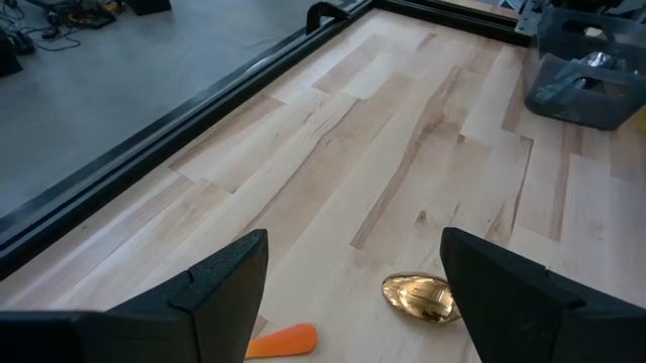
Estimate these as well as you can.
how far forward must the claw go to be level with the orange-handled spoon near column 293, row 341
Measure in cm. 9.6 cm
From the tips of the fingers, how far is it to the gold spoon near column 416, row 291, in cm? 18.8 cm
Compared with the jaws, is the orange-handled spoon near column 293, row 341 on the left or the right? left
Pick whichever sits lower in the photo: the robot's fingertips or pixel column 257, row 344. pixel column 257, row 344
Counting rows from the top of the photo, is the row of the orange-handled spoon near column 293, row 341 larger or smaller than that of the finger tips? larger
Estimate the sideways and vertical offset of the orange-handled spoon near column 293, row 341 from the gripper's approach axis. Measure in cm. 3.5 cm to the left and 14.1 cm down
